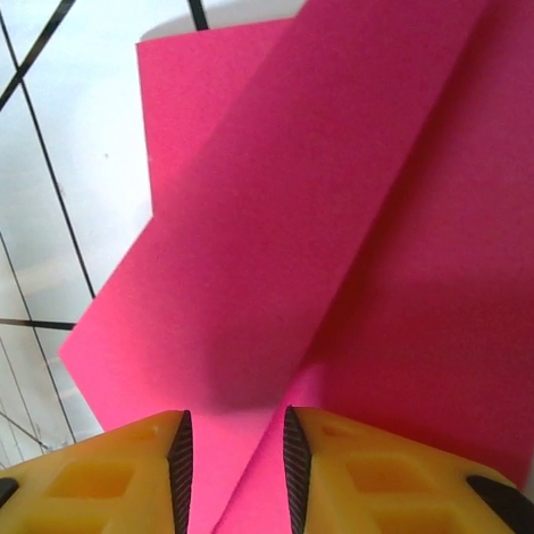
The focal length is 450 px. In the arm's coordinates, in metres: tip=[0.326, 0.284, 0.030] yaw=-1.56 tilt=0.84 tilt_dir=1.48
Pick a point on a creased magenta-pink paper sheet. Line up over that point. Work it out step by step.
Creased magenta-pink paper sheet: at (202, 323)
Spot straight below the gripper: (282, 403)
Gap right in the image ≈ -0.024 m
Gap up in the image ≈ 0.012 m
Image right, in the arm's axes = (cos(yaw), sin(yaw)) = (cos(-1.56), sin(-1.56)) = (0.011, -1.000)
Image up, in the arm's axes = (-sin(yaw), cos(yaw)) = (1.000, 0.011)
Move = gap right × image right + gap up × image up = -0.024 × (0.011, -1.000) + 0.012 × (1.000, 0.011) = (0.012, 0.024) m
New position = tip + move = (0.326, 0.284) + (0.012, 0.024) = (0.338, 0.308) m
Distance to move = √(0.012² + 0.024²) = 0.027 m
Lined up before the move (within 0.02 m)? 0.027 ≥ 0.02, so no
